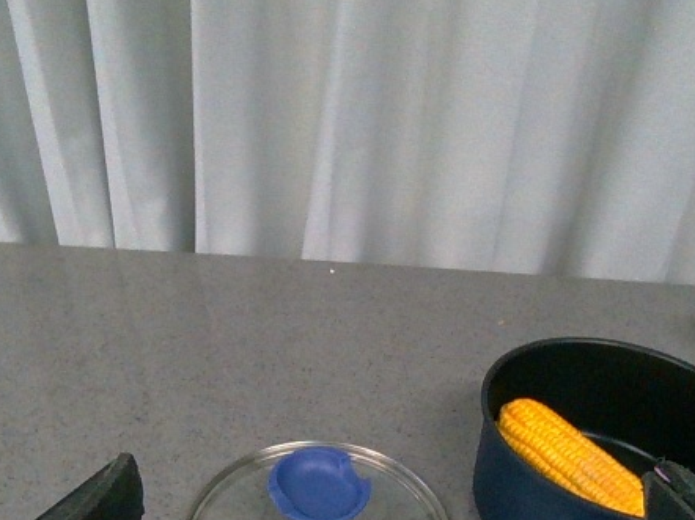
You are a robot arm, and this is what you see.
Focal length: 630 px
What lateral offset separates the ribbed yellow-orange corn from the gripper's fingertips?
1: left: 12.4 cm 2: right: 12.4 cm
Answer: 2
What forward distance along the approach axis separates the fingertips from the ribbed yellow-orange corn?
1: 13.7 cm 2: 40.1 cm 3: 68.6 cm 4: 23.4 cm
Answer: 4
